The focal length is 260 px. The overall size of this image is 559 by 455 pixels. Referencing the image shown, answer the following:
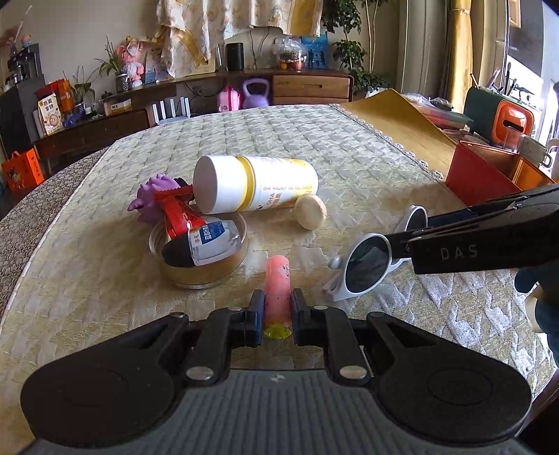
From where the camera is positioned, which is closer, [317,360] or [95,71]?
[317,360]

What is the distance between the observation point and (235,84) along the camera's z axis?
1.507 metres

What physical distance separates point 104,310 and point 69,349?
43 mm

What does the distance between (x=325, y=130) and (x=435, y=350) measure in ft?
1.425

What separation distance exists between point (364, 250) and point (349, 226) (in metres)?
0.083

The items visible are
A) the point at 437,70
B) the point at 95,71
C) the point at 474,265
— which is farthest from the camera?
the point at 95,71

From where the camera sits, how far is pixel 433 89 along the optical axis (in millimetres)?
1328

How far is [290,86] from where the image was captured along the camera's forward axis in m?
1.434

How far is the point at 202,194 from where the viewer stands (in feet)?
0.607

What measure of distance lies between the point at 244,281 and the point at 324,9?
183.5cm

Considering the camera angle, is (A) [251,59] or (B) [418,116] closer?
(B) [418,116]

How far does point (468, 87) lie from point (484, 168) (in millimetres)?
1573

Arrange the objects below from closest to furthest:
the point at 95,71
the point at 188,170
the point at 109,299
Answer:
the point at 109,299 < the point at 188,170 < the point at 95,71

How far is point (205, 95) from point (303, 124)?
60.54 inches

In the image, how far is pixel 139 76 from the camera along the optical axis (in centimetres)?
146.8

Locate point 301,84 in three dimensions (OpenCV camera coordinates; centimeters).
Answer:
(15.4, -91.4, 142.9)

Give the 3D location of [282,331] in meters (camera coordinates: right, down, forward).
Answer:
(0.003, 0.051, 0.131)

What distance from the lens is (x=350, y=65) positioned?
147.4cm

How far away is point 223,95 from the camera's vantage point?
146.0 cm

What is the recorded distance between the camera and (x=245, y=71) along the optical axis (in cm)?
149.9

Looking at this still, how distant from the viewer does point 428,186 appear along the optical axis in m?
0.289

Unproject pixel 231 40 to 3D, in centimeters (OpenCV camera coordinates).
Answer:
(-31.5, -132.5, 142.9)

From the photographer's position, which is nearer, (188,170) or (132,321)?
(132,321)
